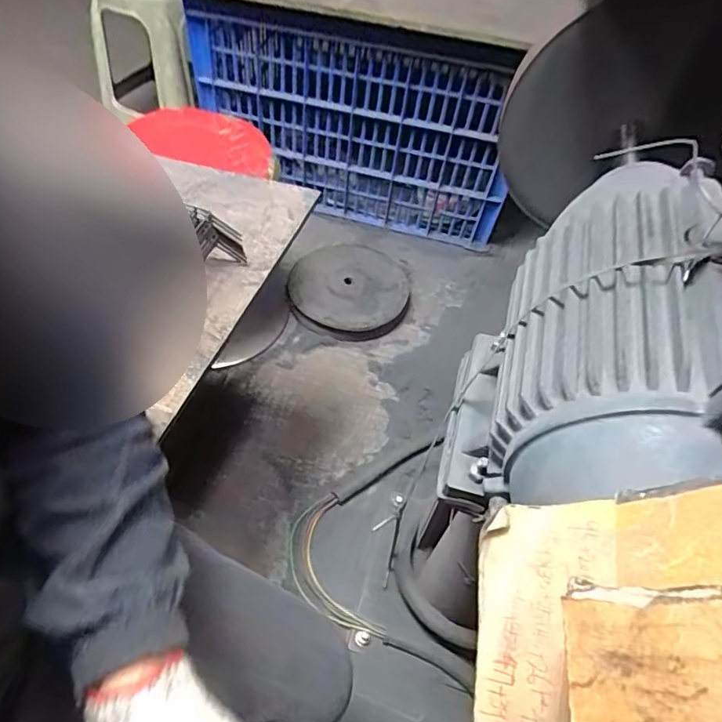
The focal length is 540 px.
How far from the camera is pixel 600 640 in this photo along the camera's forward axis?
14.8cm

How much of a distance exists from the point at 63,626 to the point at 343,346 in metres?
0.997

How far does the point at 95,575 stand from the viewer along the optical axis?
0.290 m

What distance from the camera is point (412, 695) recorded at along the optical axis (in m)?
0.805

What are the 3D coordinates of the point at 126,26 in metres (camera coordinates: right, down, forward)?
(-0.604, -0.847, 1.418)

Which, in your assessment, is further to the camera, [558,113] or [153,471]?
[558,113]

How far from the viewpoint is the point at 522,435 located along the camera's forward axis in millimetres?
385

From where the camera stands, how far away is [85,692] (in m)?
0.283

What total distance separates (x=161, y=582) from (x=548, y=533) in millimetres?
225

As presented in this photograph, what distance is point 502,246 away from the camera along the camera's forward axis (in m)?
1.567

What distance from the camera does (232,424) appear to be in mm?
1075

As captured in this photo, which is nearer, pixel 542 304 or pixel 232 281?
pixel 542 304

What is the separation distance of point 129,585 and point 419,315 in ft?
3.668

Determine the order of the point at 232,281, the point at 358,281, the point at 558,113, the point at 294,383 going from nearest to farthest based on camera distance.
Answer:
1. the point at 232,281
2. the point at 558,113
3. the point at 294,383
4. the point at 358,281

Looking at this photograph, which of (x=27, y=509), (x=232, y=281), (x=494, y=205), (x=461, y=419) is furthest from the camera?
(x=494, y=205)

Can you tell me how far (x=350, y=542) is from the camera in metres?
0.963

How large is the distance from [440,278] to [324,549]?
2.596 feet

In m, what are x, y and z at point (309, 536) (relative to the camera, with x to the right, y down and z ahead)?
(-0.096, 0.323, 0.957)

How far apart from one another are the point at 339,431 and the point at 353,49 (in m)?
0.864

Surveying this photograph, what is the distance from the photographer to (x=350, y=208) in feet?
5.225

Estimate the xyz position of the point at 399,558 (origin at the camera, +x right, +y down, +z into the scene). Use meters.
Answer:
(0.061, 0.326, 0.871)

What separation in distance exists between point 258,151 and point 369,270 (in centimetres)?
43.6

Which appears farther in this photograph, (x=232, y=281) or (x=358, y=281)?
(x=358, y=281)
